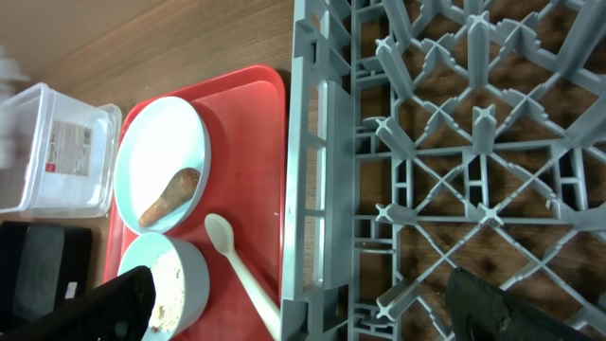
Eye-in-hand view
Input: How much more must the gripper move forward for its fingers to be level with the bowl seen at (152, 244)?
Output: 0.209m
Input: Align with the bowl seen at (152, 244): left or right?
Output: Left
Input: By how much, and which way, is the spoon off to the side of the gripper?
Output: Left 0.089m
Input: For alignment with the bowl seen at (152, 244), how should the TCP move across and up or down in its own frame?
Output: Left 0.170m, down 0.152m
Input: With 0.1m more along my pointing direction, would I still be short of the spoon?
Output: Yes
